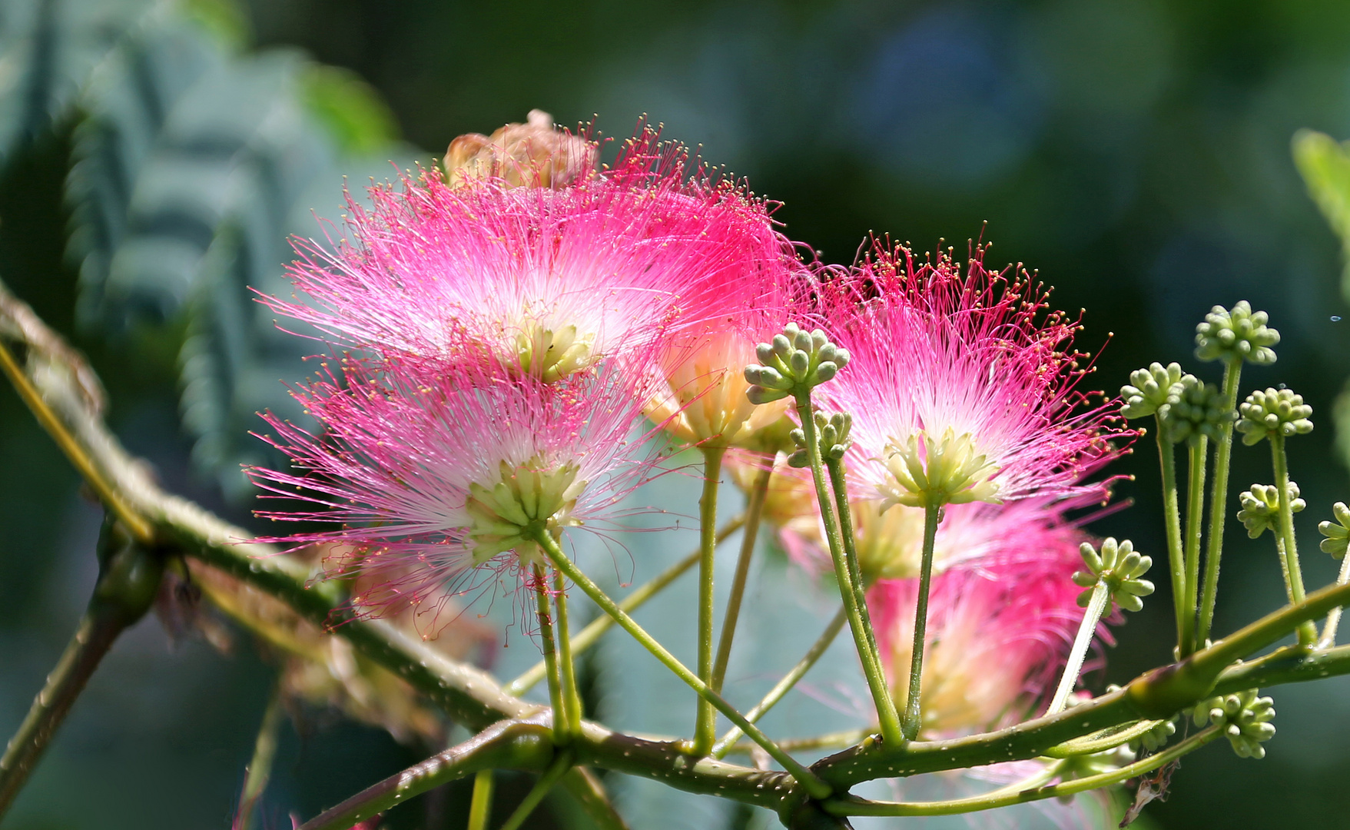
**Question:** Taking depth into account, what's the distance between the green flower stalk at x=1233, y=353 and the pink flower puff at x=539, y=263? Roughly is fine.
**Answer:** around 7 centimetres

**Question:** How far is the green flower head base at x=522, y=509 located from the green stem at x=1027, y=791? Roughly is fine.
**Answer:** around 6 centimetres

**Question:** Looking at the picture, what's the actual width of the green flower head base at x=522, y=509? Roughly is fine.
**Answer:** around 1 centimetre

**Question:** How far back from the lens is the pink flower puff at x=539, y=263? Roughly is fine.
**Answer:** around 17 centimetres

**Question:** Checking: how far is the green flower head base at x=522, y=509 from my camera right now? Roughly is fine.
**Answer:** around 16 centimetres

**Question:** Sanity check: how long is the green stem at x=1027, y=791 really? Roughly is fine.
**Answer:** around 4 centimetres

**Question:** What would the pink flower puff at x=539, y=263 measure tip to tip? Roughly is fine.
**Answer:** around 6 centimetres

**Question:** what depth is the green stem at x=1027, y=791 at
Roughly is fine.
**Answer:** around 15 centimetres

